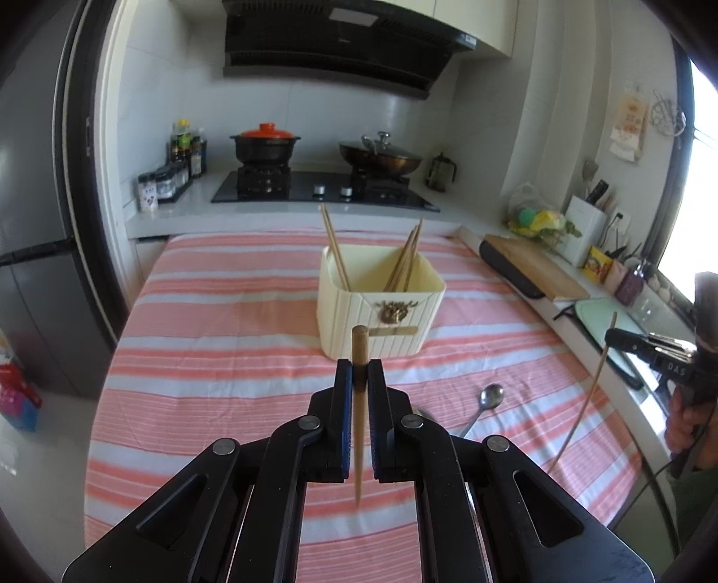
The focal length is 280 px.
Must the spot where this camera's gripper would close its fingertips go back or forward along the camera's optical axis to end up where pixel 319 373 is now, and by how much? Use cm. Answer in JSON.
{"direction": "forward", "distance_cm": 23.8}

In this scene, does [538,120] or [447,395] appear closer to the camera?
[447,395]

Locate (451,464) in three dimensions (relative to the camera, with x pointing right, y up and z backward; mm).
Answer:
(22, -39, -53)

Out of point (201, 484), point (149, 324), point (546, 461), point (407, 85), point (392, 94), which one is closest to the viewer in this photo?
point (201, 484)

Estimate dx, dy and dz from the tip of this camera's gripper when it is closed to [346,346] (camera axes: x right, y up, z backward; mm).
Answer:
(-14, -33, -246)

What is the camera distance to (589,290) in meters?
0.659

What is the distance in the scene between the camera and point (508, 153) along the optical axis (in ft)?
2.747

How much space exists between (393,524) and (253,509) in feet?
0.884

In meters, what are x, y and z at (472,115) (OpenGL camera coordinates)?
(0.521, 0.817, -0.976)

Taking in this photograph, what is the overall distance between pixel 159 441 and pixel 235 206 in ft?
2.023

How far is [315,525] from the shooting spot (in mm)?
206

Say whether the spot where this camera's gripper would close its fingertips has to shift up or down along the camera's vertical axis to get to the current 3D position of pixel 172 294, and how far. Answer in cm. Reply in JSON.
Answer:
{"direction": "up", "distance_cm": 3.9}

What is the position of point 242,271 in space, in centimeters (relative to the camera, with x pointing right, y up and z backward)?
(-23.0, 5.1, -52.6)

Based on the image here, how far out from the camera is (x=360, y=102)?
39.77 inches

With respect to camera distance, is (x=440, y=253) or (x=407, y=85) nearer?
(x=440, y=253)

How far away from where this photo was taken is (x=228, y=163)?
39.89 inches

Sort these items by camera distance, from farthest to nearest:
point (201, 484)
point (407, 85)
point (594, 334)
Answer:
point (407, 85), point (594, 334), point (201, 484)

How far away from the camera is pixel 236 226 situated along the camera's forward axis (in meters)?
0.650

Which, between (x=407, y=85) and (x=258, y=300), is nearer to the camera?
(x=258, y=300)

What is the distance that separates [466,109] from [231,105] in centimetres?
104.2

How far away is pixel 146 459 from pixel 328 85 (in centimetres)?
131.4

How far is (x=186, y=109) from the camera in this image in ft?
2.609

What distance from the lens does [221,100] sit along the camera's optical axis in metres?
0.833

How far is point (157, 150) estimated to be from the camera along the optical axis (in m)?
0.672

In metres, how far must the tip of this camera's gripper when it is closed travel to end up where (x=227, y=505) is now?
0.092

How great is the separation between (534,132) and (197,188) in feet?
4.183

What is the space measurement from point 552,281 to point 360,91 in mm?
1071
